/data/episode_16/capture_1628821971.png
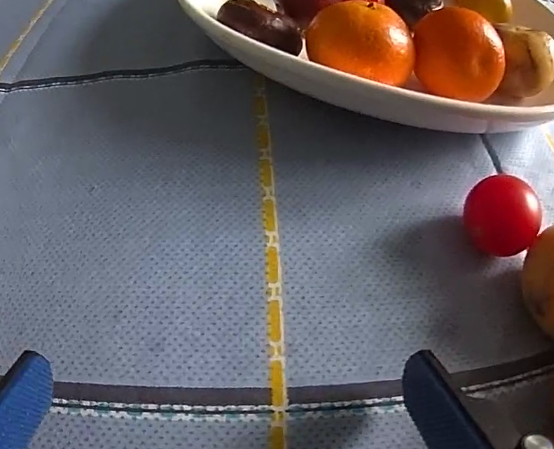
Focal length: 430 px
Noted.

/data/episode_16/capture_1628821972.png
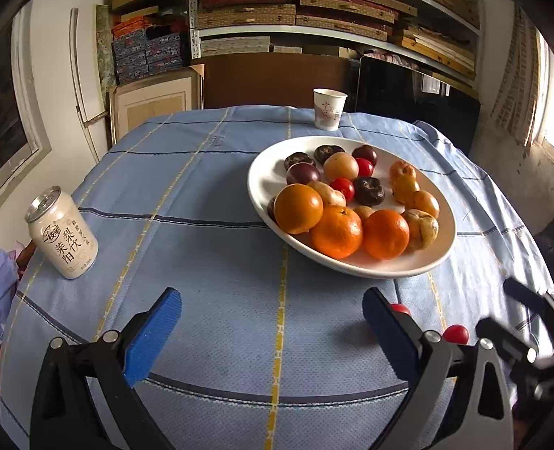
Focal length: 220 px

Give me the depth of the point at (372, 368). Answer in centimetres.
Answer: 13.4 centimeters
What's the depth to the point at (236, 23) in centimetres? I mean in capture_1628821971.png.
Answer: 17.6 centimeters
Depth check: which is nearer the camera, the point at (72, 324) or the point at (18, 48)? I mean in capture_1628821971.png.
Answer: the point at (72, 324)
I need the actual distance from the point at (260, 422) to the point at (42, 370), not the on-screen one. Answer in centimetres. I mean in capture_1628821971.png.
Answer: 6.4 centimeters
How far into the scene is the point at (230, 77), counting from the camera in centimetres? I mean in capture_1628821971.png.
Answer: 20.9 centimeters
